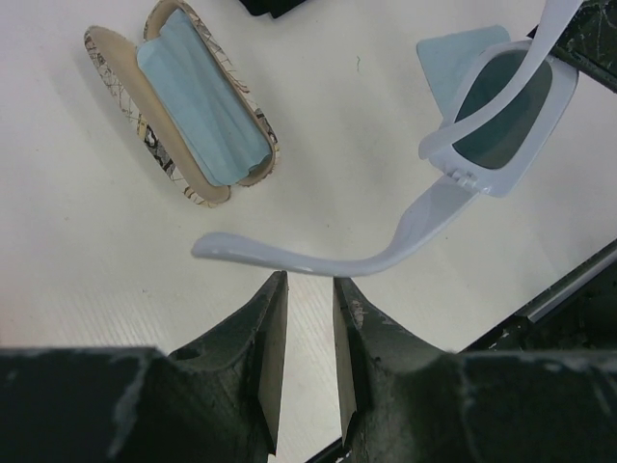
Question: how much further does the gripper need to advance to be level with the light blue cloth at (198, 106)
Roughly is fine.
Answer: Around 20 centimetres

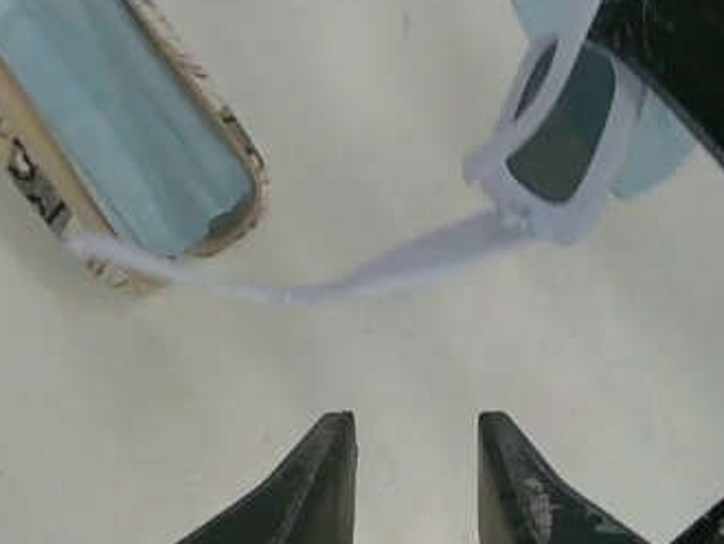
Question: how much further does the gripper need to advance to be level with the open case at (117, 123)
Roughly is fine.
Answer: Around 22 centimetres

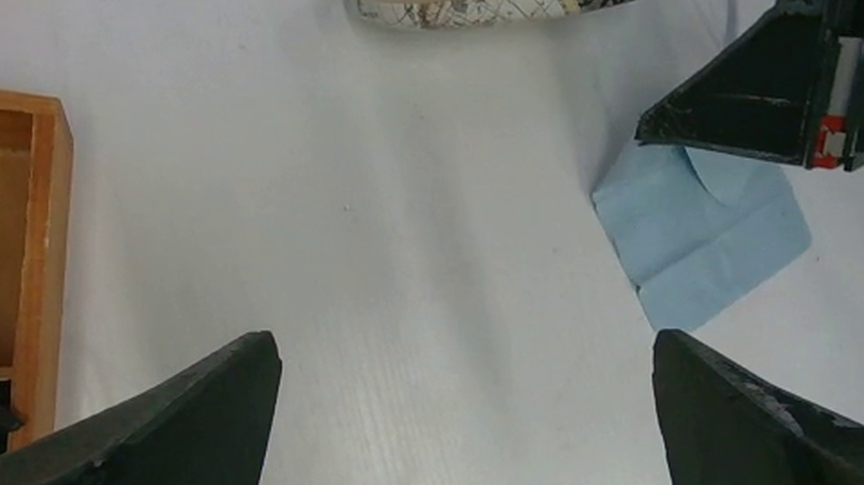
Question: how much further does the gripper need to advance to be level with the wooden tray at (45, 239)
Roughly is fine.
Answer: Around 6 centimetres

